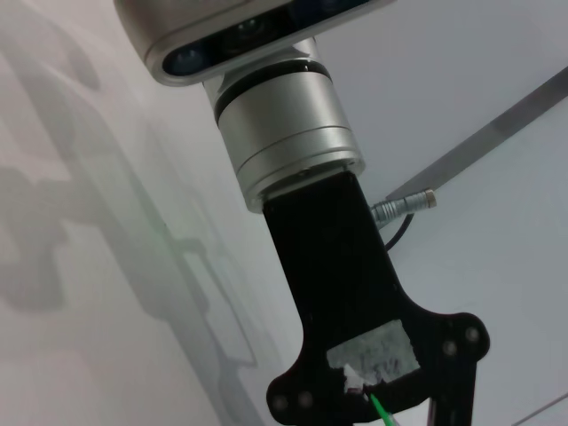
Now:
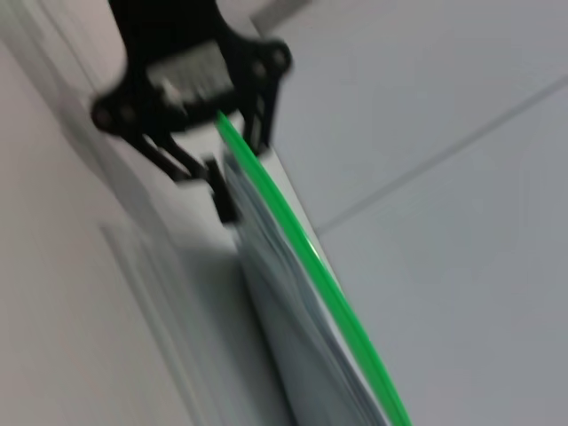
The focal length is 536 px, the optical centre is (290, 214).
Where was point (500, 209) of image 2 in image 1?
out of view
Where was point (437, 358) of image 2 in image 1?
out of view
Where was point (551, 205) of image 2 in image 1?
out of view
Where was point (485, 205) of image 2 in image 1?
out of view
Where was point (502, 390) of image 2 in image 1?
out of view
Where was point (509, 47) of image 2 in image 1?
out of view
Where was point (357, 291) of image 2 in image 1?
out of view
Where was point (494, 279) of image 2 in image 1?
out of view
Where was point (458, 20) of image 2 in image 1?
out of view
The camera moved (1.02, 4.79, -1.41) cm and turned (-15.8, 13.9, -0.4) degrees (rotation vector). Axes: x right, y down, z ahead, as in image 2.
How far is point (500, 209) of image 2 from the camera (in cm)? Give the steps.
Match in image 1: out of view, so can't triangulate
Estimated depth ≈ 55.7 cm
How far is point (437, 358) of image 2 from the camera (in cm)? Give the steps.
Match in image 1: out of view, so can't triangulate
Estimated depth ≈ 53.8 cm
